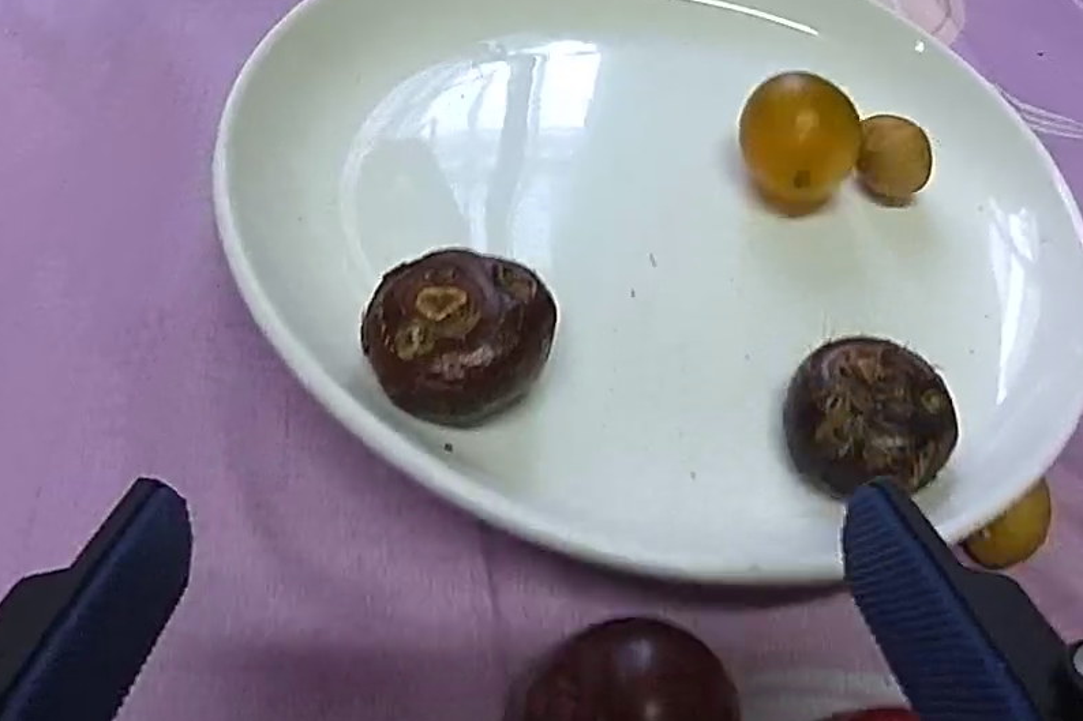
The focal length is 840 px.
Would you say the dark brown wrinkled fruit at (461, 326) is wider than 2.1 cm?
Yep
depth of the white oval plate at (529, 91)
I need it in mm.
Roughly 273 mm from the viewpoint.
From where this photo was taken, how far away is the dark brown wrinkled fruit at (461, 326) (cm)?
Somewhere near 17.6 cm.
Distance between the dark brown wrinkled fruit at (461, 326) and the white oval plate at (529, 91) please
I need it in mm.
That's roughly 120 mm.
